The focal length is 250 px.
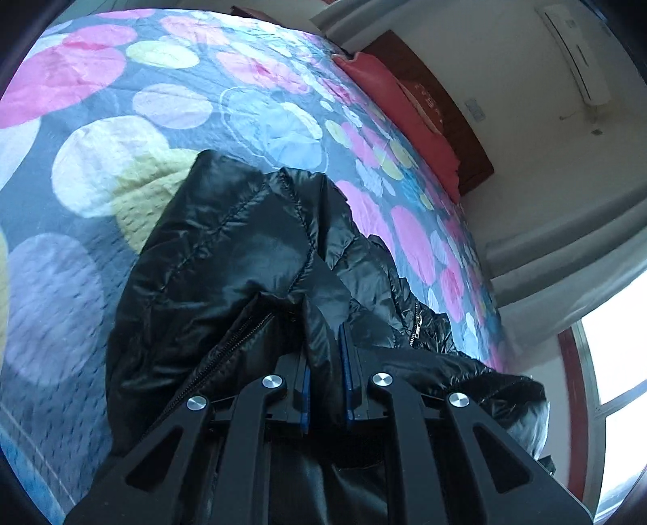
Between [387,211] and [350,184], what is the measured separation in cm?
9.2

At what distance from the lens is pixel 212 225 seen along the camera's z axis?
4.49 inches

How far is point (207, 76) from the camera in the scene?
0.635 ft

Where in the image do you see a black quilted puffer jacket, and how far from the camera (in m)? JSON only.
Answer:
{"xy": [227, 250], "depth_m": 0.116}

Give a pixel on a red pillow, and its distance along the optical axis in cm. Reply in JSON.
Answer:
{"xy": [404, 108], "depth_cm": 94.4}

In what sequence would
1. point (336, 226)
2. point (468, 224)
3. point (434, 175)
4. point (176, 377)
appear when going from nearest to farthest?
point (176, 377) < point (336, 226) < point (434, 175) < point (468, 224)

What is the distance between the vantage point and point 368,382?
0.080 m

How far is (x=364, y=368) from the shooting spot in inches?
3.53

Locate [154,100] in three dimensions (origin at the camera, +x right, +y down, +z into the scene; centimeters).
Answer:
(-14.7, -14.6, 13.4)

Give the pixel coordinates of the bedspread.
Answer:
[101,101]

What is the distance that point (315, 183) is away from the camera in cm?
18.4

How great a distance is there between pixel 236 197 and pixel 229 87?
20.5 cm

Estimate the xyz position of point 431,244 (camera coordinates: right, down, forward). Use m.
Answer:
(0.222, -0.056, 0.489)

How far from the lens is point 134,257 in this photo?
10.4 cm

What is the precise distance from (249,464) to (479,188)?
1.862 m

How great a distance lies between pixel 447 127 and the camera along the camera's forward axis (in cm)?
123.3

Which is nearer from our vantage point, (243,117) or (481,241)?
(243,117)

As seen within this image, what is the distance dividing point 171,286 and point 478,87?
71.88 inches

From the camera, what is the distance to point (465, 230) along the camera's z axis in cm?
104.6

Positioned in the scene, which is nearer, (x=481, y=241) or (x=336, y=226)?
(x=336, y=226)
